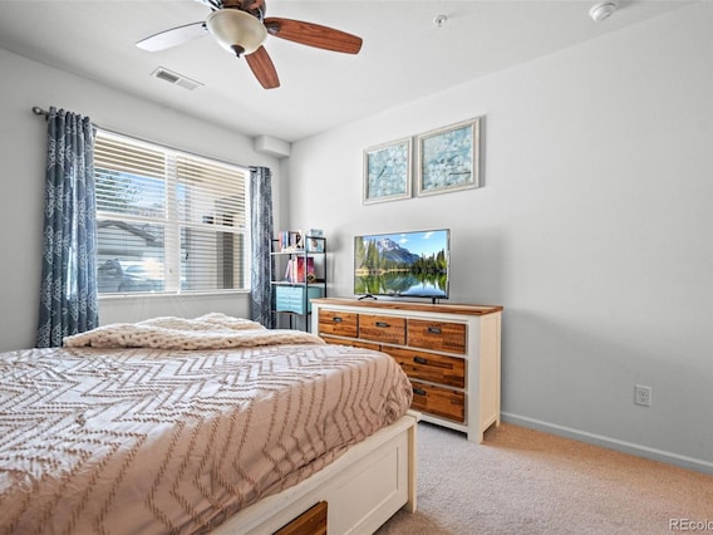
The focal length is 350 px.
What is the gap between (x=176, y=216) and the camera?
343 centimetres

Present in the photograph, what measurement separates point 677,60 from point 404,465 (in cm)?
276

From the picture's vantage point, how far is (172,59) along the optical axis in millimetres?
2547

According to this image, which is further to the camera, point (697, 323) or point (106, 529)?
point (697, 323)

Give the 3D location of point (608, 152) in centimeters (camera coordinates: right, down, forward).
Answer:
(163, -75, 233)

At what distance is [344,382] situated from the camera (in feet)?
4.42

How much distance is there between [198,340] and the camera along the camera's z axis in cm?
168

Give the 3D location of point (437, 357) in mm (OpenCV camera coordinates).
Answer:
(566, 632, 2492)

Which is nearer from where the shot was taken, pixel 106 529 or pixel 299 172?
pixel 106 529

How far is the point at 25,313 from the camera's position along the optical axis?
2.49 m

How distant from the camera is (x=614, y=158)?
231 centimetres

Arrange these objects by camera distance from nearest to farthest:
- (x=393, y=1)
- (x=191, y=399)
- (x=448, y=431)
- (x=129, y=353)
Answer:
(x=191, y=399) < (x=129, y=353) < (x=393, y=1) < (x=448, y=431)

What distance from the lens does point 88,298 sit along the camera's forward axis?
8.82 ft

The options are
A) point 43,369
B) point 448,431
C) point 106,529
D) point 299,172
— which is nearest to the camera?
point 106,529

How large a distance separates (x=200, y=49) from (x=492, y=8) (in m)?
1.92

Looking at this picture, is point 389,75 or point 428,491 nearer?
point 428,491

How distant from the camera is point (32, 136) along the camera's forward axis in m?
2.55

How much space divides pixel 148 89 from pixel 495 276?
10.7 ft

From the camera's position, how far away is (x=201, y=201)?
3646 millimetres

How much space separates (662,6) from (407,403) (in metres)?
2.69

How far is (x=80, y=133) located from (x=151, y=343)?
2.07 meters

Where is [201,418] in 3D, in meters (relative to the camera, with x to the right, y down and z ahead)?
(-0.41, 0.40, 0.93)

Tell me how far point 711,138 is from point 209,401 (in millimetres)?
2872
